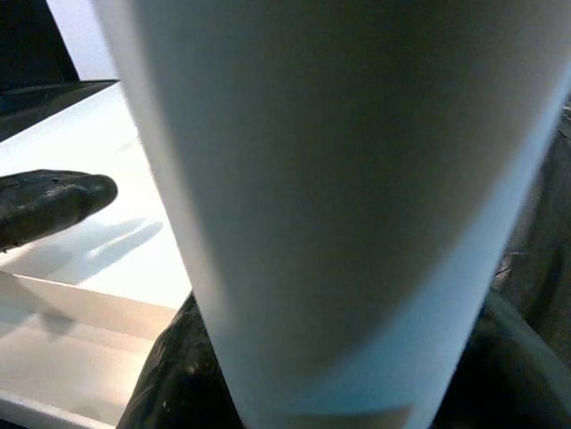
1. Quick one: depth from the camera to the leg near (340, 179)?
The camera is 46 millimeters from the leg near (340, 179).
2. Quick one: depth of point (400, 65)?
The camera is 40 millimeters from point (400, 65).
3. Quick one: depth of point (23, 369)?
The camera is 169 millimeters from point (23, 369).
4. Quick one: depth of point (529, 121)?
The camera is 49 millimeters from point (529, 121).
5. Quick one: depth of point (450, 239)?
The camera is 52 millimeters from point (450, 239).
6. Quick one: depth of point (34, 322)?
The camera is 187 millimeters from point (34, 322).
